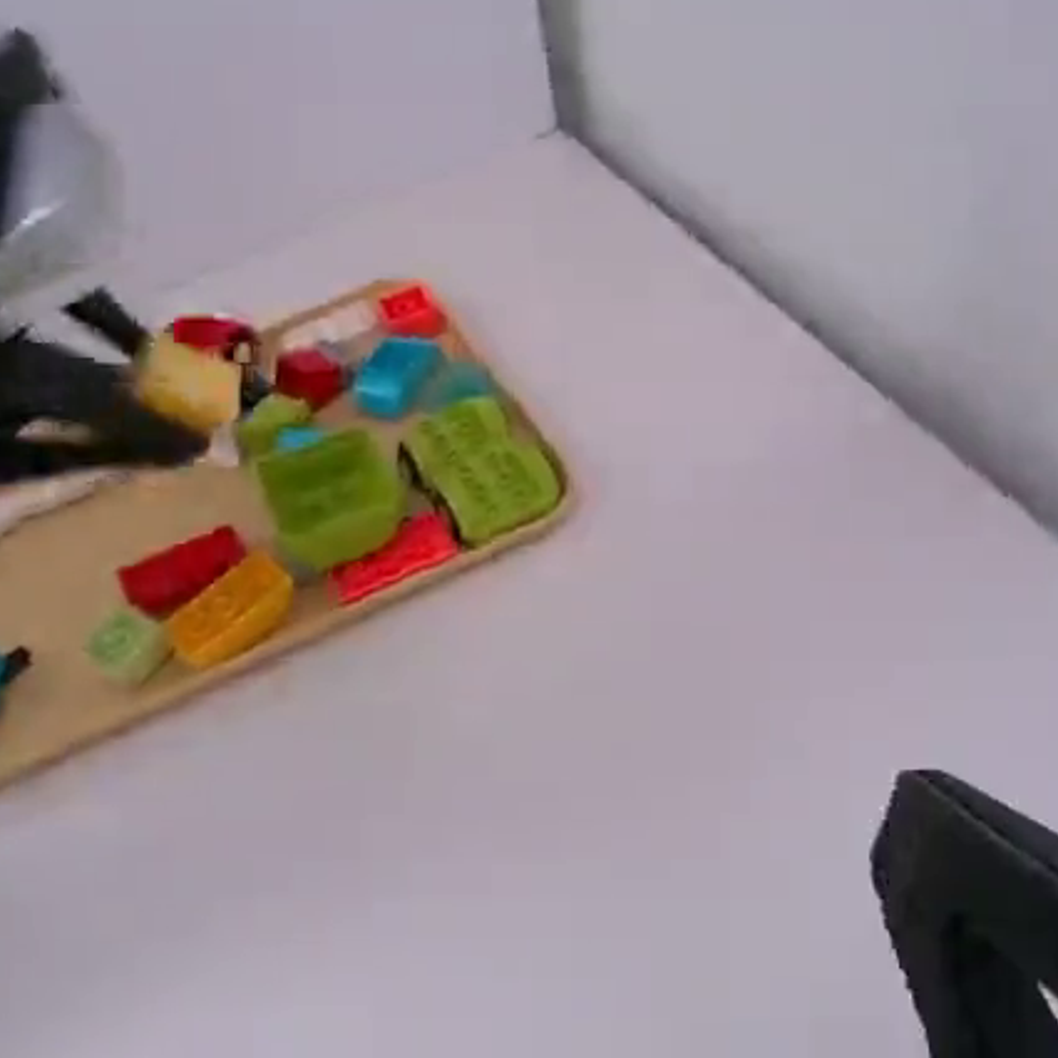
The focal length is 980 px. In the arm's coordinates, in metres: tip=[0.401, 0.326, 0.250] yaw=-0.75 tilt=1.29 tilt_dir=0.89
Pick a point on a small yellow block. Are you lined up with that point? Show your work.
Small yellow block: pixel (244, 604)
Going straight down, the gripper lands: below the image
Offset right in the image ≈ -0.156 m
Offset up in the image ≈ 0.270 m
Image right, in the arm's axes = (cos(yaw), sin(yaw)) = (cos(-0.75), sin(-0.75)) = (0.732, -0.682)
Image up, in the arm's axes = (-sin(yaw), cos(yaw)) = (0.682, 0.732)
Move = offset right × image right + offset up × image up = -0.156 × (0.732, -0.682) + 0.270 × (0.682, 0.732) = (0.070, 0.304) m
Target = tip + move = (0.401, 0.326) + (0.070, 0.304) = (0.471, 0.630) m
Distance to move = √(0.070² + 0.304²) = 0.312 m
Lined up (within 0.02 m)? 0.312 ≥ 0.02, so no
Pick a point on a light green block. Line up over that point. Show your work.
Light green block: pixel (127, 646)
Going straight down, the gripper lands: below the image
Offset right in the image ≈ -0.213 m
Offset up in the image ≈ 0.251 m
Image right, in the arm's axes = (cos(yaw), sin(yaw)) = (cos(-0.75), sin(-0.75)) = (0.732, -0.682)
Image up, in the arm's axes = (-sin(yaw), cos(yaw)) = (0.682, 0.732)
Move = offset right × image right + offset up × image up = -0.213 × (0.732, -0.682) + 0.251 × (0.682, 0.732) = (0.015, 0.329) m
Target = tip + move = (0.401, 0.326) + (0.015, 0.329) = (0.416, 0.655) m
Distance to move = √(0.015² + 0.329²) = 0.329 m
Lined up already (within 0.02 m)? 0.329 ≥ 0.02, so no
